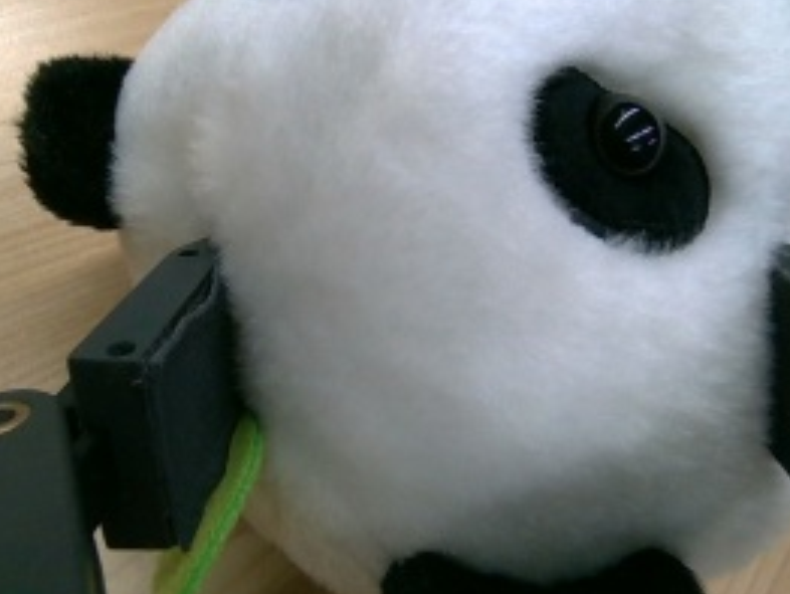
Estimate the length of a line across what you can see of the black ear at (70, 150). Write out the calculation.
Physical size ≈ 2.7 cm
Edges: (65, 219), (77, 60)
Size in the image = √((77 - 65)² + (219 - 60)²) = 159 px
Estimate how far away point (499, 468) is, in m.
0.073
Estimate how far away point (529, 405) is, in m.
0.071
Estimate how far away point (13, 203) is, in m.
0.156
